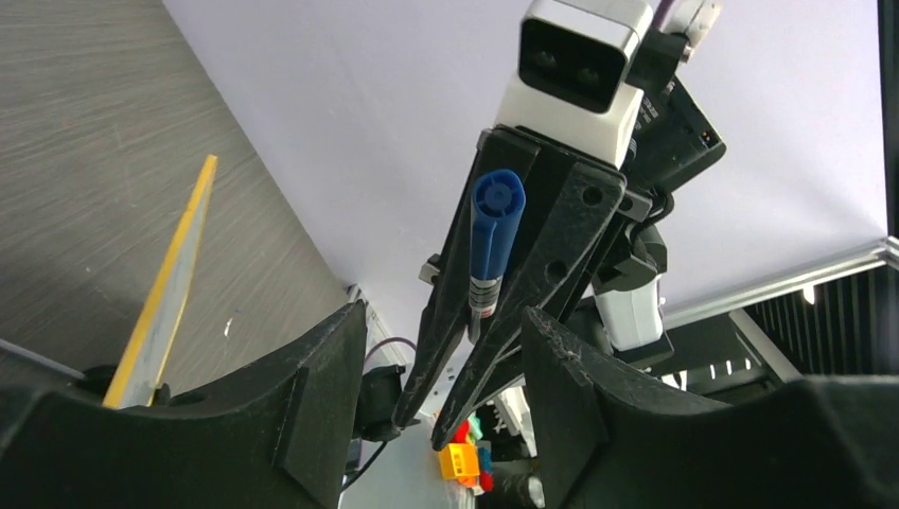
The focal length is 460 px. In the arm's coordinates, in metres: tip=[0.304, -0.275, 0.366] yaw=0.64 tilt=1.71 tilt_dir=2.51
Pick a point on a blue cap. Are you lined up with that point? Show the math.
Blue cap: at (497, 191)
Going straight down, the gripper lands: left of the image
Gap right in the image ~ -0.039 m (measured parallel to the ground, though from here the point appears right of the landing spot)
Gap up in the image ~ -0.019 m
Image right, in the arm's axes = (cos(yaw), sin(yaw)) = (cos(0.64), sin(0.64)) = (0.802, 0.597)
Image up, in the arm's axes = (-sin(yaw), cos(yaw)) = (-0.597, 0.802)
Move = gap right * image right + gap up * image up = -0.039 * (0.802, 0.597) + (-0.019) * (-0.597, 0.802) = (-0.020, -0.039) m
New position = tip + move = (0.304, -0.275) + (-0.020, -0.039) = (0.284, -0.314) m
Distance to move = sqrt((-0.020)**2 + (-0.039)**2) = 0.044 m
Lined up (within 0.02 m)? 0.044 >= 0.02, so no
